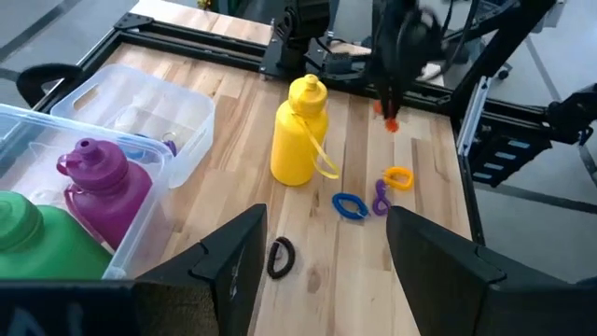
Do you think the surface at (381, 174) or the surface at (94, 247) is closer to the camera?
the surface at (94, 247)

What's the distance from my viewpoint to the surface at (172, 234)?
16.8 in

So how far away from us is the surface at (35, 273) in this picture?
10.0 in

What depth does the camera see the surface at (368, 133) at?
23.4 in

How far back from the lens is the surface at (222, 310)?
2.5 in

the camera and the surface at (229, 189) more than 40 in apart?
nope

